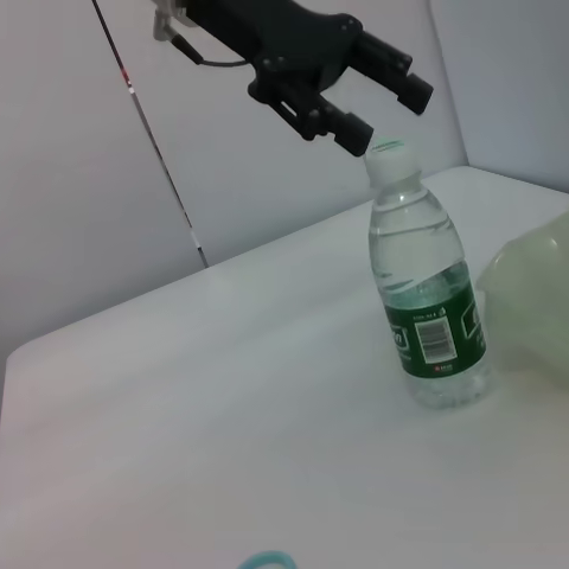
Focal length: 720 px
The span of the bottle at column 428, row 296 from edge to edge is six centimetres.
Measured end to end, the bottle at column 428, row 296 is approximately eighteen centimetres.
Measured from the camera, the bottle at column 428, row 296 is forty-four centimetres away.
